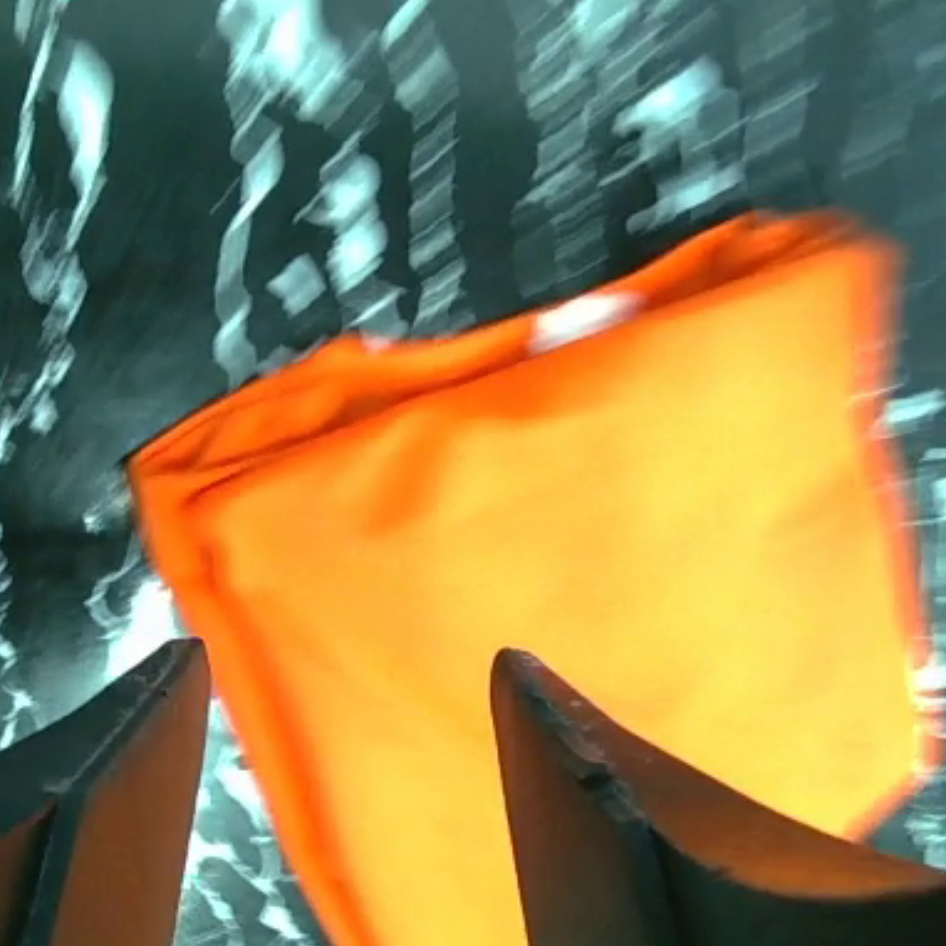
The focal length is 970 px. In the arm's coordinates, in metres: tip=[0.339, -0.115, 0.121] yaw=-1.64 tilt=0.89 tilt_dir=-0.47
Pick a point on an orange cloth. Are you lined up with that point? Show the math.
Orange cloth: pixel (652, 506)
Spot straight below the gripper: (175, 594)
Offset right in the picture ≈ 0.131 m
Offset up in the picture ≈ 0.023 m
Picture right, in the arm's axes = (cos(yaw), sin(yaw)) = (cos(-1.64), sin(-1.64)) = (-0.069, -0.998)
Picture up, in the arm's axes = (-sin(yaw), cos(yaw)) = (0.998, -0.069)
Move = offset right × picture right + offset up × picture up = 0.131 × (-0.069, -0.998) + 0.023 × (0.998, -0.069) = (0.014, -0.132) m
Target = tip + move = (0.339, -0.115) + (0.014, -0.132) = (0.353, -0.247) m
Length of the move = √(0.014² + (-0.132)²) = 0.133 m
Lined up (within 0.02 m)? 0.133 ≥ 0.02, so no
